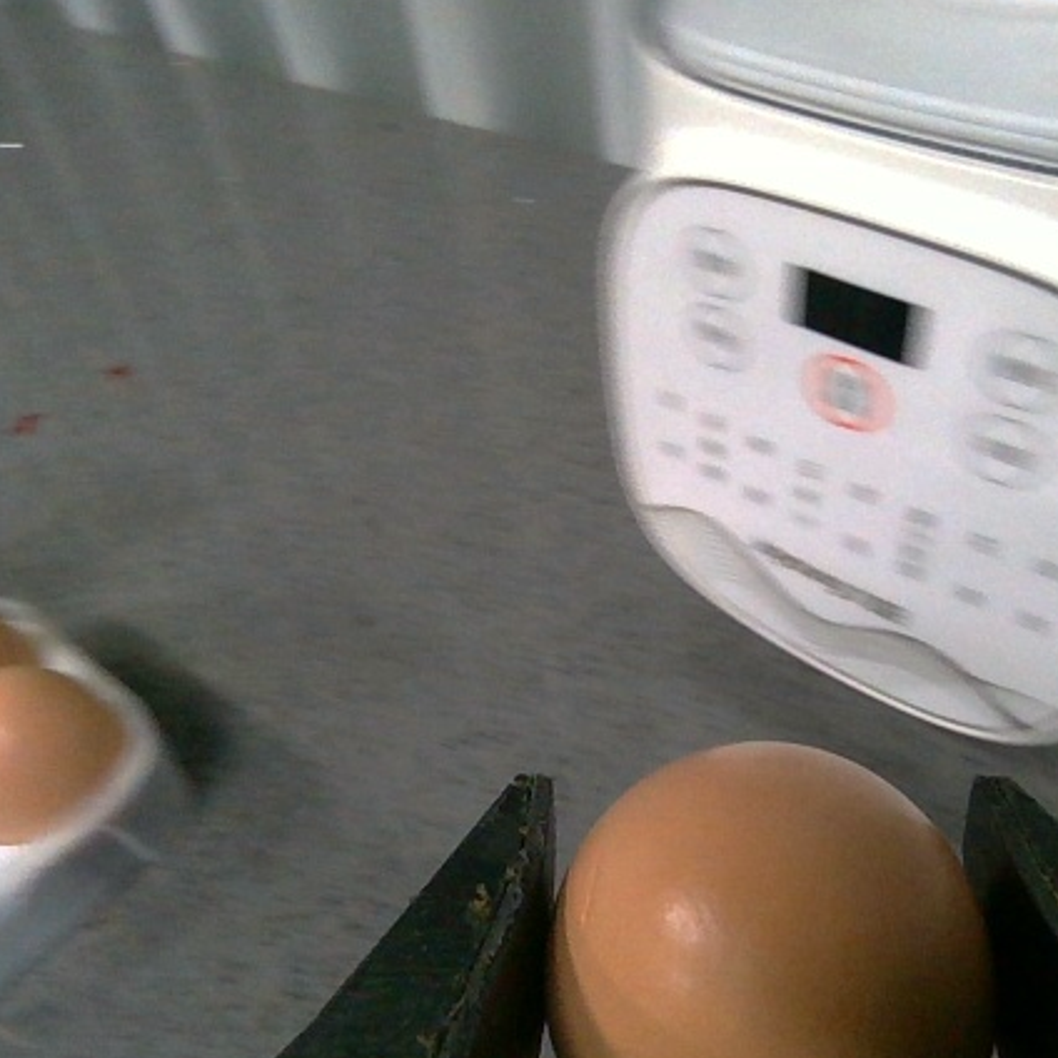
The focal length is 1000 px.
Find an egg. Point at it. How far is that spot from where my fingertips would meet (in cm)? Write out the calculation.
Where the fingertips would meet: pixel (736, 811), depth: about 10.0 cm
Egg: pixel (769, 1001), depth: about 7.5 cm
Forward = object depth - fingertip depth = 7.5 - 10.0 = -2.5 cm
Right of the fingertips: about 0.1 cm
Down from the fingertips: about 0.9 cm
Total distance = sqrt(forward^2 + right^2 + down^2) = sqrt((-2.5)^2 + 0.1^2 + 0.9^2) = 2.7 cm
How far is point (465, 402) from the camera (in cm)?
42.6
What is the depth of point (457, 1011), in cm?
6.9
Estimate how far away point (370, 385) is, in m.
0.441
